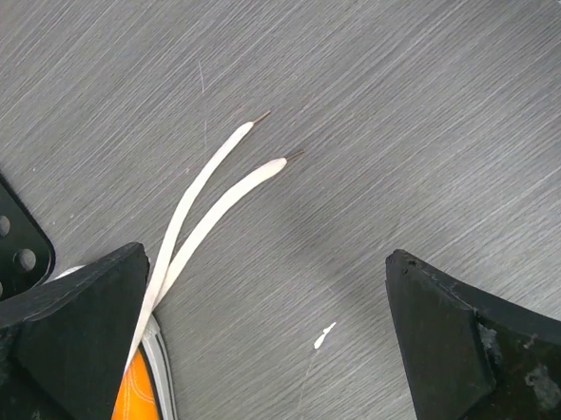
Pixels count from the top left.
- The shoe located at (145, 418): nearer than 10 cm to the end effector's fingertips?
- no
